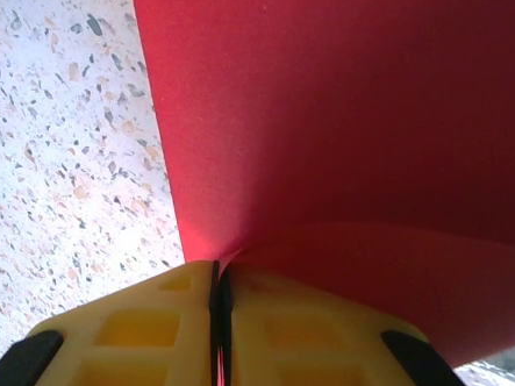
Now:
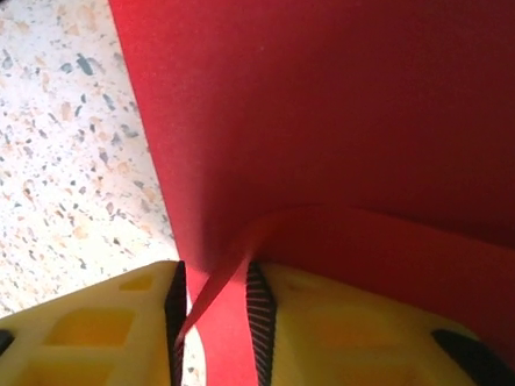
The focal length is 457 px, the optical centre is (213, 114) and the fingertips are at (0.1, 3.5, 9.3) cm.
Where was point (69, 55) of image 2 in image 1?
[79, 15]
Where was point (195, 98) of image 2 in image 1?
[201, 54]
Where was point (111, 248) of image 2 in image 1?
[111, 206]
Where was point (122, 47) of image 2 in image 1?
[134, 5]
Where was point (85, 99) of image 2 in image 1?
[93, 59]
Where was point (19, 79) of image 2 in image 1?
[27, 40]
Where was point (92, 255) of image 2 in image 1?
[91, 214]
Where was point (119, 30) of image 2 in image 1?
out of view
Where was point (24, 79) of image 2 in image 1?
[33, 40]
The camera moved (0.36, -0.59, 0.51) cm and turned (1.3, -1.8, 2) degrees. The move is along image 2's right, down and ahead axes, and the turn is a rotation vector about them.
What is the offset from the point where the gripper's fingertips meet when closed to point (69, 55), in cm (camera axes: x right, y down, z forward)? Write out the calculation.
In image 1: (79, 15)
Lens distortion: small
Without the rotation = (79, 15) rotated by (-1.3, 1.8, -2) degrees = (92, 31)
Disparity in y = 31 - 55 = -24 px
Pixels from centre = 31 - 114 = -83 px
Depth = (focal length * move down - pixels from centre * move ahead) / disparity = (457 * (-0.59) - (-83) * 0.51) / (-24) = (-269.63 - (-42.33)) / (-24) = -227.3 / (-24) = 9.5 cm
Right of the camera = (x - centre x) * depth / focal length = (69 - 213) * 9.5 / 457 = -3.0 cm
Down from the camera = (y - centre y) * depth / focal length = (55 - 114) * 9.5 / 457 = -1.2 cm
From the fingertips = (right, down, depth) - fingertips = (-3.0, -1.2, 9.5) - (0.1, 3.5, 9.3) = (-3.1, -4.7, 0.2) cm
Is that point where the fingertips would close? no
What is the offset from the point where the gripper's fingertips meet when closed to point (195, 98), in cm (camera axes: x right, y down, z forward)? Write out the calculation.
In image 1: (201, 54)
Lens distortion: small
Without the rotation = (201, 54) rotated by (-1.3, 1.8, -2) degrees = (213, 65)
Disparity in y = 65 - 98 = -33 px
Pixels from centre = 65 - 114 = -49 px
Depth = (focal length * move down - pixels from centre * move ahead) / disparity = (457 * (-0.59) - (-49) * 0.51) / (-33) = (-269.63 - (-24.99)) / (-33) = -244.64 / (-33) = 7.4 cm
Right of the camera = (x - centre x) * depth / focal length = (195 - 213) * 7.4 / 457 = -0.3 cm
Down from the camera = (y - centre y) * depth / focal length = (98 - 114) * 7.4 / 457 = -0.3 cm
From the fingertips = (right, down, depth) - fingertips = (-0.3, -0.3, 7.4) - (0.1, 3.5, 9.3) = (-0.4, -3.8, -1.9) cm
Is that point where the fingertips would close? no
